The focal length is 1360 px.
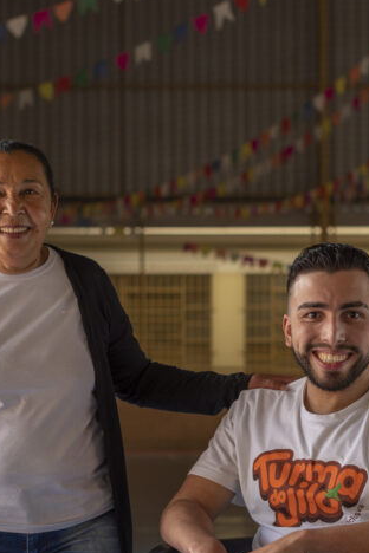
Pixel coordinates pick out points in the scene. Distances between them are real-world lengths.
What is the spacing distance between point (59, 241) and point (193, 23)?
8996 mm

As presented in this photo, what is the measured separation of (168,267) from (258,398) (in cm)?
1779

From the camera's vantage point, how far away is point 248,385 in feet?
9.30

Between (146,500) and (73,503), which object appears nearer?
(73,503)

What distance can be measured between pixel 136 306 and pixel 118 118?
275 cm

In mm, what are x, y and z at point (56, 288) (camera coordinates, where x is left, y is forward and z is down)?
(259, 2770, 26)

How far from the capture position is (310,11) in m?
20.1

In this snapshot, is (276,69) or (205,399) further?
(276,69)

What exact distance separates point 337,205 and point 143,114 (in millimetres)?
3112

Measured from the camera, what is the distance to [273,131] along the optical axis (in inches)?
679

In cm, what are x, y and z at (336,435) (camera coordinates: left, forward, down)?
(-29, 257, 30)

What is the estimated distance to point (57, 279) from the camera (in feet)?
9.12

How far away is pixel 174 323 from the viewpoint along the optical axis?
803 inches

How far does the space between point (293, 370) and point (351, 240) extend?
223cm

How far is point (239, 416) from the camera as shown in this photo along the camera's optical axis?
106 inches

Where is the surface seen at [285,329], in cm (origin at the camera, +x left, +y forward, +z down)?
(-20, 271, 10)

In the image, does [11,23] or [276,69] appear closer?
[11,23]

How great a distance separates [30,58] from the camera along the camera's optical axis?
20078 mm

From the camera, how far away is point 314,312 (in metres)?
2.58

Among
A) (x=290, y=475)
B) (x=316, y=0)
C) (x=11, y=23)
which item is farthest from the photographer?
(x=316, y=0)

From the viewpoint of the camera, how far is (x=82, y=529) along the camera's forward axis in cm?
271

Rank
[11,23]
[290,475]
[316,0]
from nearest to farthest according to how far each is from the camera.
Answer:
1. [290,475]
2. [11,23]
3. [316,0]

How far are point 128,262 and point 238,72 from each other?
3.23m
